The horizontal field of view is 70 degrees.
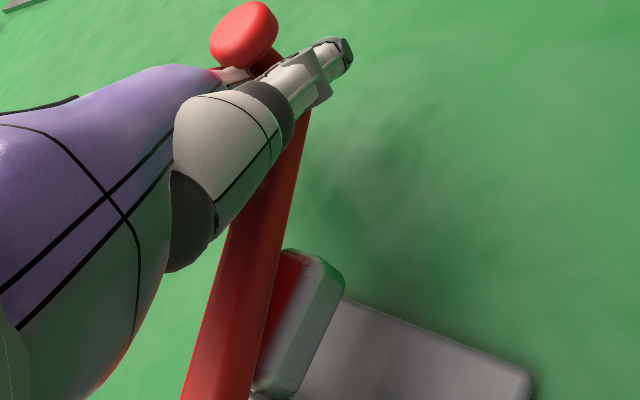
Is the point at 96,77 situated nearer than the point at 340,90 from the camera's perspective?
No

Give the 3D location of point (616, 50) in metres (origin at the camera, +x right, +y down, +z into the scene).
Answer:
(0.122, -0.062, 0.187)

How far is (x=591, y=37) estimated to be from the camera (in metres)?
0.196

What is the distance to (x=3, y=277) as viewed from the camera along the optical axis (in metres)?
0.053

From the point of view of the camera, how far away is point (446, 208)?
0.191 metres

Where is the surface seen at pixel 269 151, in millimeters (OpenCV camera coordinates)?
(-13, -12, 113)

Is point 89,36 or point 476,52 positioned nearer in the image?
point 476,52

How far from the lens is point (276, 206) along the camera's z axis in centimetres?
14.7

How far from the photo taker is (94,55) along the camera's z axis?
1.812 feet

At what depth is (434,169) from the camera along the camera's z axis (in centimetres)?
20.4

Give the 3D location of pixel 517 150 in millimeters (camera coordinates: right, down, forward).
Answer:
(82, -20, 187)

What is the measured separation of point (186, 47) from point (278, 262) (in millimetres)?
335

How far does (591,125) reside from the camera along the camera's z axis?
6.94 inches

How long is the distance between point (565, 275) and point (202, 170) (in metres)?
0.128

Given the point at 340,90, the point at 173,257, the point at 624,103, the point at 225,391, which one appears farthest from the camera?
the point at 340,90

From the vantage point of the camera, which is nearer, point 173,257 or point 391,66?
point 173,257

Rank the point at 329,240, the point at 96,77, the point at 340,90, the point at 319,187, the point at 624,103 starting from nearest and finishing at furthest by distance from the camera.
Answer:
the point at 624,103, the point at 329,240, the point at 319,187, the point at 340,90, the point at 96,77

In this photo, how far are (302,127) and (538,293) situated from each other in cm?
10.1

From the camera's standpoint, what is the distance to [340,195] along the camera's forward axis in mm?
226

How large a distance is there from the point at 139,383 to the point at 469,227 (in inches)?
7.13

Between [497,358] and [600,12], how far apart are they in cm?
15.9

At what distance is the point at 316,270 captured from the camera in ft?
0.458

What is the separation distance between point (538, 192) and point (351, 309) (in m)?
0.085
